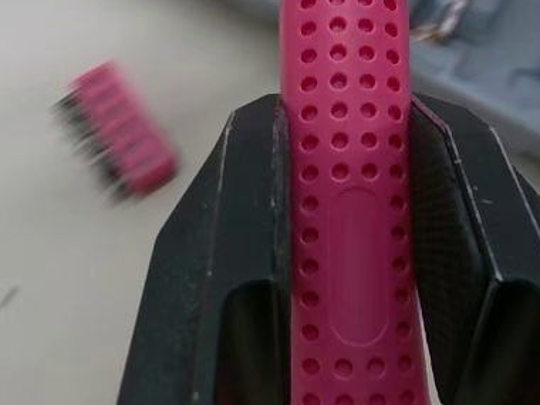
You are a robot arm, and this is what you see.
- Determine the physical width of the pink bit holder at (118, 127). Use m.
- about 0.026 metres
